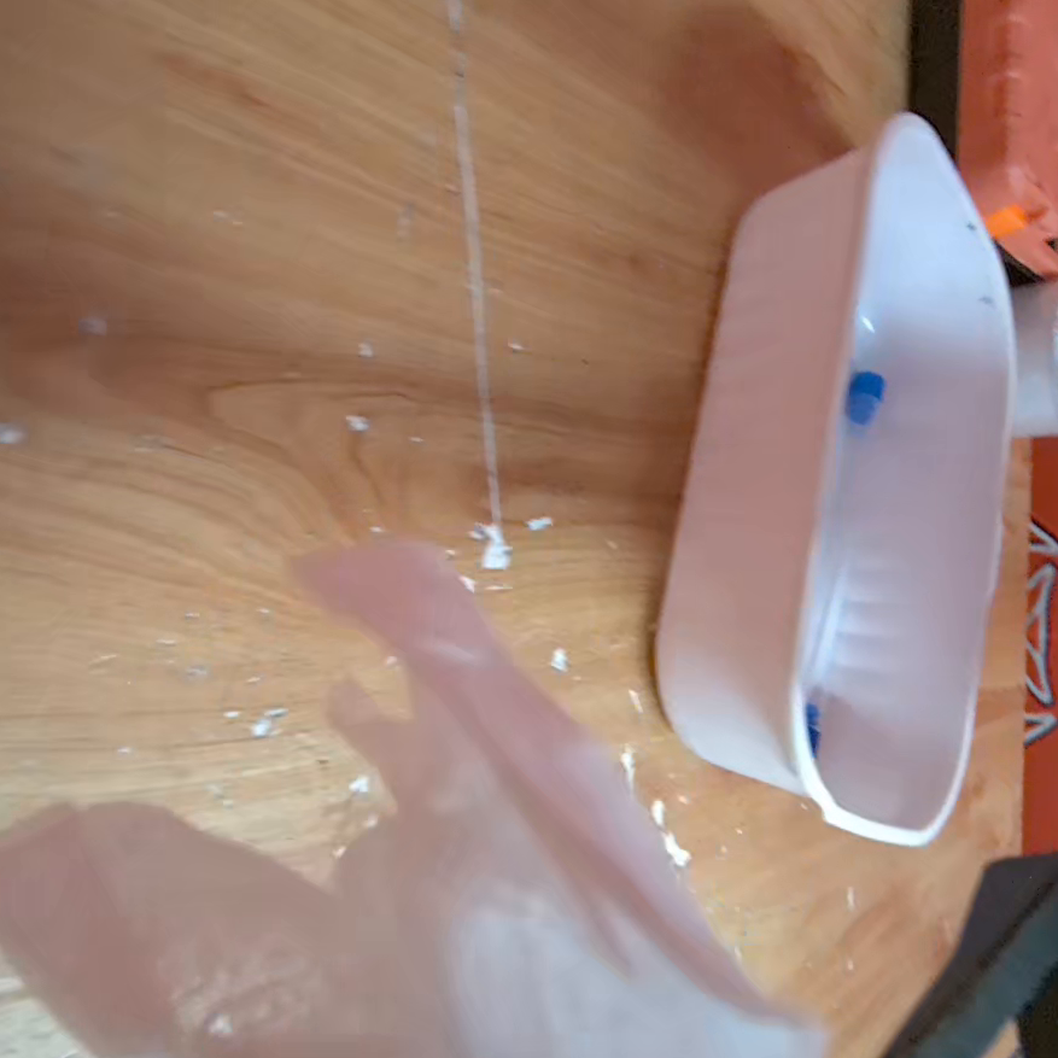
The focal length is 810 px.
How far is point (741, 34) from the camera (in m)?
0.335
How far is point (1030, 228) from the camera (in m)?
0.460
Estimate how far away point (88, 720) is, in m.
0.171
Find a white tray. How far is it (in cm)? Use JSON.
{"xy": [863, 576], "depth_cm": 39.4}
